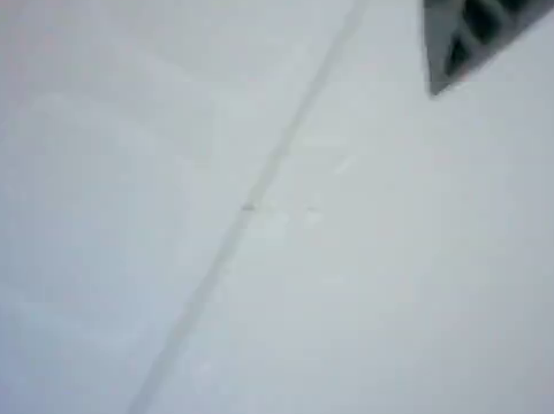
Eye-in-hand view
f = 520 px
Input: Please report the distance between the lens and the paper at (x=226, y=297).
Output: 276 millimeters
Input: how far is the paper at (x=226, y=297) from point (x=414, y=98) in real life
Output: 152 millimeters
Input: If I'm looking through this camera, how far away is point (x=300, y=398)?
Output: 272 millimeters
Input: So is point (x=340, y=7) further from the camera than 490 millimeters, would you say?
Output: No
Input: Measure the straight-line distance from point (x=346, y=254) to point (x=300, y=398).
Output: 78 millimeters
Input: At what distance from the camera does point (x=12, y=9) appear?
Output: 285 millimeters
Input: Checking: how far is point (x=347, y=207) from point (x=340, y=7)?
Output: 116 millimeters
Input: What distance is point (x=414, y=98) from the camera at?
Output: 296 millimeters
